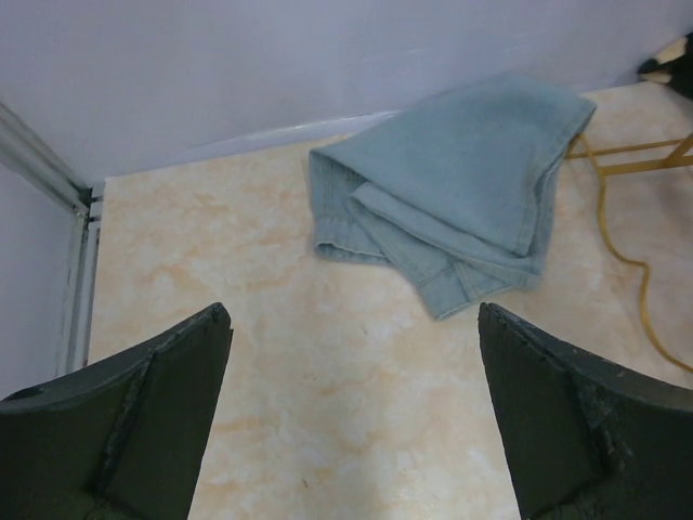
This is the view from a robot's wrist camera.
> closest to cam between pixel (549,284) and pixel (671,65)? Answer in a sentence.
Of pixel (549,284) and pixel (671,65), the one in front from the camera's view is pixel (549,284).
> Tell me: pixel (153,376) or pixel (482,366), which is nearer the camera? Answer in a sentence.
Between pixel (153,376) and pixel (482,366), the one more in the foreground is pixel (153,376).
> Depth estimate for pixel (240,99), please. Measure in millimetres. Answer in a sentence.
The estimated depth of pixel (240,99) from the camera is 488 millimetres.
